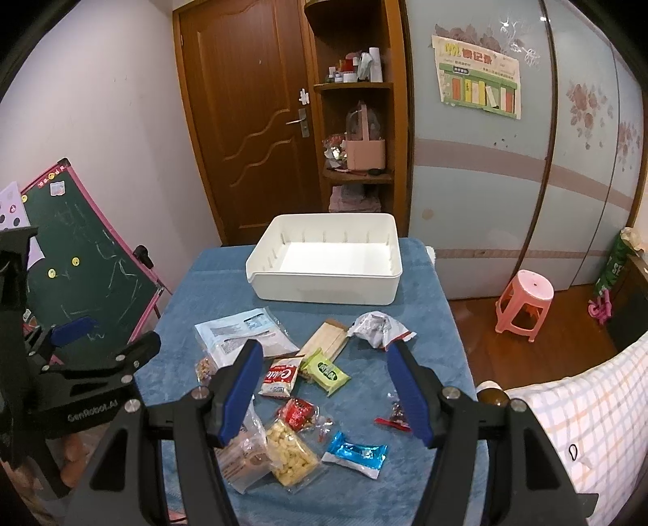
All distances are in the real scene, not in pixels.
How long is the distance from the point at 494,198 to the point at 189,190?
1.781m

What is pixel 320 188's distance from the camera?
159.9 cm

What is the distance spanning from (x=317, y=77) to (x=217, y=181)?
3.265 feet

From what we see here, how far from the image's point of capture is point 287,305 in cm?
51.6

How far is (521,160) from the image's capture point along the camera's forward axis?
75.1cm

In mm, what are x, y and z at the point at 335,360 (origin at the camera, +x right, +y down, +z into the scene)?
(18, 140, 406)

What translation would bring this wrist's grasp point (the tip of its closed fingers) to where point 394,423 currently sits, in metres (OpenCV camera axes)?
(0.098, 0.169, 0.169)

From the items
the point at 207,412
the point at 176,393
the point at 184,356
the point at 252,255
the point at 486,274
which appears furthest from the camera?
the point at 486,274

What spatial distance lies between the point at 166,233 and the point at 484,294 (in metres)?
1.944

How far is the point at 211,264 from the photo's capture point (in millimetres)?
660

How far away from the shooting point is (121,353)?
110mm

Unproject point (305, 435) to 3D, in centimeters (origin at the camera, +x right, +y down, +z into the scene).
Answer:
(-2.7, 22.9, 30.9)

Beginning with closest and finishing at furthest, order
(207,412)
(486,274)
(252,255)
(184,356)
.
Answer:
(207,412) < (184,356) < (252,255) < (486,274)

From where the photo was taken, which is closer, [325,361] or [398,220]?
[325,361]

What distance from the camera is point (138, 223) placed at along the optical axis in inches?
38.71

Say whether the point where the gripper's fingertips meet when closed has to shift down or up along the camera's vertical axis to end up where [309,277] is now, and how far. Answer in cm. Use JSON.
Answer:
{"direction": "up", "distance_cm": 3.8}

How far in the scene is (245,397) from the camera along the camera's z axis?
0.291 ft

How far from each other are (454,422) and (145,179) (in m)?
1.478

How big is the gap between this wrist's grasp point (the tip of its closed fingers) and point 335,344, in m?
0.296

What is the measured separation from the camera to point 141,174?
3.133ft

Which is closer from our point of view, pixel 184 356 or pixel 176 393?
pixel 176 393

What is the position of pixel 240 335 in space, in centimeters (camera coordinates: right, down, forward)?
(-14.1, 9.5, 39.3)

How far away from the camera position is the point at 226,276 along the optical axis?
0.608 m

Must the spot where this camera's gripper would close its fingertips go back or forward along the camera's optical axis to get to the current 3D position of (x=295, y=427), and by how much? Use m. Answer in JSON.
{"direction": "forward", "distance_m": 0.179}

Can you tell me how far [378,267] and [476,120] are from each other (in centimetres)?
77.0

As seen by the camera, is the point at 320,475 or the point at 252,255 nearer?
the point at 320,475

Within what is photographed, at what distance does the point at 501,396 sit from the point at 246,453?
498 millimetres
